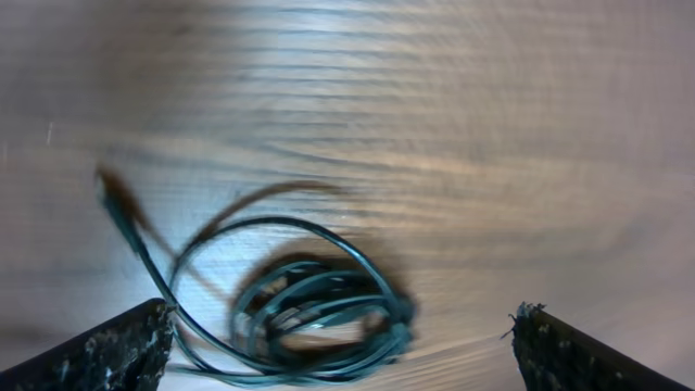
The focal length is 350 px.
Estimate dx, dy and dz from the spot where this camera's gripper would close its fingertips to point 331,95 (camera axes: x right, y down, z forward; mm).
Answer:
(-8, -84, 82)

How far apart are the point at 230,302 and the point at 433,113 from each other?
0.541 ft

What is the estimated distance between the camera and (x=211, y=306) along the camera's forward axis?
213 mm

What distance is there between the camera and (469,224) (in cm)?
24.4

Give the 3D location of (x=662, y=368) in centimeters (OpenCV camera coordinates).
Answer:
(41.6, 22.9, 46.4)

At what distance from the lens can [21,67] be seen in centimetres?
13.7

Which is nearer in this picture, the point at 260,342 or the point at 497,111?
the point at 497,111

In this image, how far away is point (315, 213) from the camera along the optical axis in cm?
20.5

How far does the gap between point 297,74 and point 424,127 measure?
77 millimetres

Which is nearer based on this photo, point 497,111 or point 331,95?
point 331,95

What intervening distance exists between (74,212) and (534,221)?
28.6 cm

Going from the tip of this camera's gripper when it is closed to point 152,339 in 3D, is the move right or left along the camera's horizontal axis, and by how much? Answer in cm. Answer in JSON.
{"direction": "left", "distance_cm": 4.7}

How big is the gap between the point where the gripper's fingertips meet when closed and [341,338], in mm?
178

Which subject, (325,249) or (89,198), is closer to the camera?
(89,198)

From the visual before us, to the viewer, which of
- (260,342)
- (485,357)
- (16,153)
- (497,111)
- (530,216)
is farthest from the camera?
(485,357)

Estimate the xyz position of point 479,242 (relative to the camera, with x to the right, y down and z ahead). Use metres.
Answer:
(0.095, 0.034, 0.256)

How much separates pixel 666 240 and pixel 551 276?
13.0cm

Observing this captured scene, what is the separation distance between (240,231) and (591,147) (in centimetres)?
24.2

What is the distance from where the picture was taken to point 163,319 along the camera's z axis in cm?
9.0

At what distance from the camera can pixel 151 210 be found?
0.580 ft

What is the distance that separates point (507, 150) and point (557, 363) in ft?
0.565

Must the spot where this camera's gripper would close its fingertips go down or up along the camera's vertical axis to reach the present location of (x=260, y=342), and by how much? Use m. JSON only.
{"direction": "down", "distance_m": 0.065}

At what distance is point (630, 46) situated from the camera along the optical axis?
217 millimetres

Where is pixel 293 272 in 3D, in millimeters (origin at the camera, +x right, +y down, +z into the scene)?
(-34, 47, 219)

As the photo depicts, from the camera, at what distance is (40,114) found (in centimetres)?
14.6

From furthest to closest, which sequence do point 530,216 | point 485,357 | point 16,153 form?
point 485,357 > point 530,216 > point 16,153

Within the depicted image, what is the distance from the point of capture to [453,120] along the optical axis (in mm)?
204
